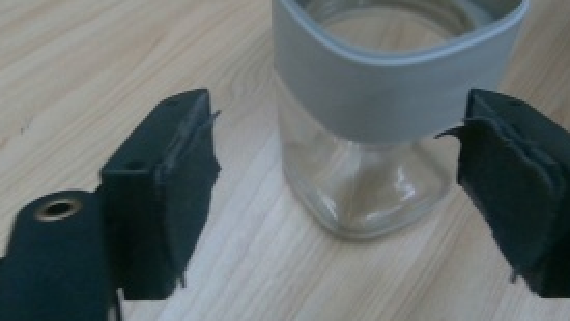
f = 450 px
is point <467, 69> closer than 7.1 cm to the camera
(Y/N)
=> N
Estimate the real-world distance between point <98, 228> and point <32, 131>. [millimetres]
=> 211
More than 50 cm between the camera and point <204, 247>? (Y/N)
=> N
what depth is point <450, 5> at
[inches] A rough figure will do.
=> 7
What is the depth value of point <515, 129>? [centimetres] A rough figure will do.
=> 8
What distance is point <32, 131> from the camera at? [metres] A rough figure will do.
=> 0.25
